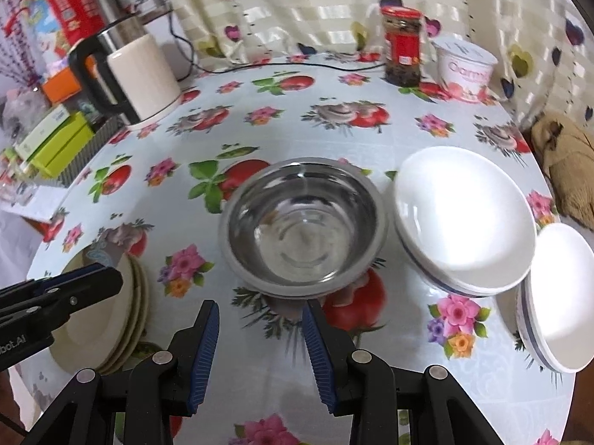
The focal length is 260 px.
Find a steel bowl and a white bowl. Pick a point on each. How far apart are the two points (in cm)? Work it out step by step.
Steel bowl: at (302, 228), depth ≈ 23.2 cm
White bowl: at (463, 221), depth ≈ 15.1 cm
Gap across the image ≈ 11.3 cm
Depth gap = 23.2 − 15.1 = 8.1 cm
Total distance = √(gap across the image² + depth gap²) = √(11.3² + 8.1²) = 13.9 cm
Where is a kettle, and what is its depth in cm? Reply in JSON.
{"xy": [136, 86], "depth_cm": 39.9}
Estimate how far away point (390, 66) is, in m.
0.310
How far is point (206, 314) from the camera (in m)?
0.102
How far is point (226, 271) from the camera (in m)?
0.231
